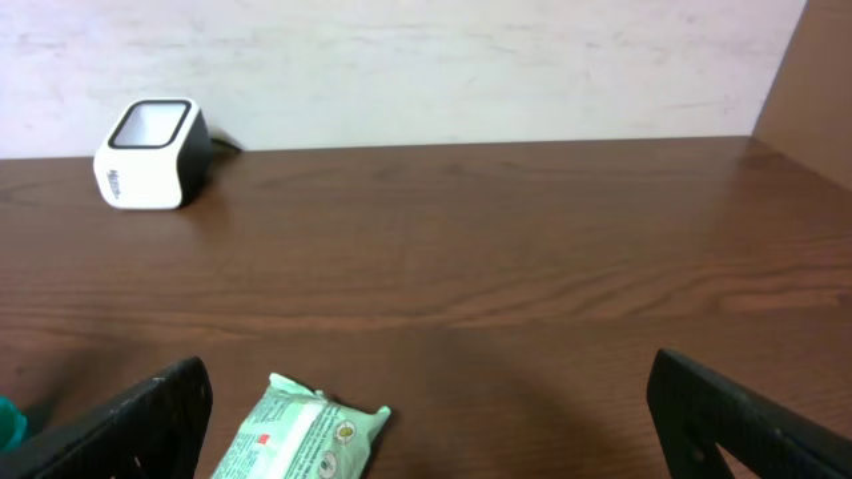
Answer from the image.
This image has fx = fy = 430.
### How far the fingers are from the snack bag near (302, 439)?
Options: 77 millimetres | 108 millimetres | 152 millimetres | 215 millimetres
152 millimetres

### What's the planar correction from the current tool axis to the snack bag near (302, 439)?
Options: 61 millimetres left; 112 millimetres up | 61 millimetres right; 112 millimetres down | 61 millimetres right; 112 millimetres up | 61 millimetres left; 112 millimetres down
61 millimetres left; 112 millimetres down

